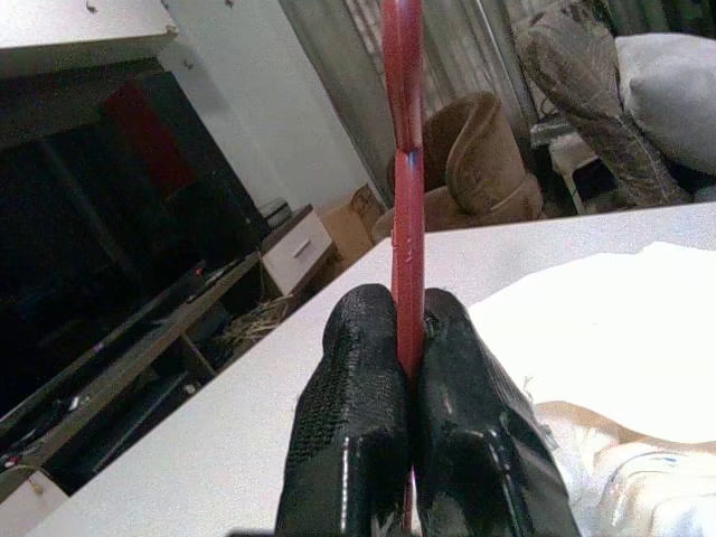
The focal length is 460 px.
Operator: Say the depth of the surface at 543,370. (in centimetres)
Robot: Around 26.0 centimetres
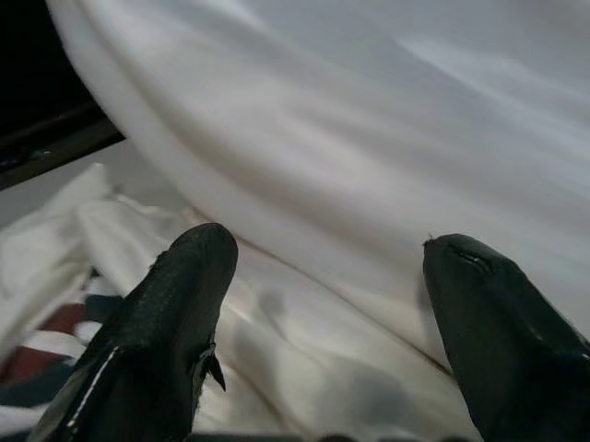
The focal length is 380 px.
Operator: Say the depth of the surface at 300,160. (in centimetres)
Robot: Around 14.1 centimetres
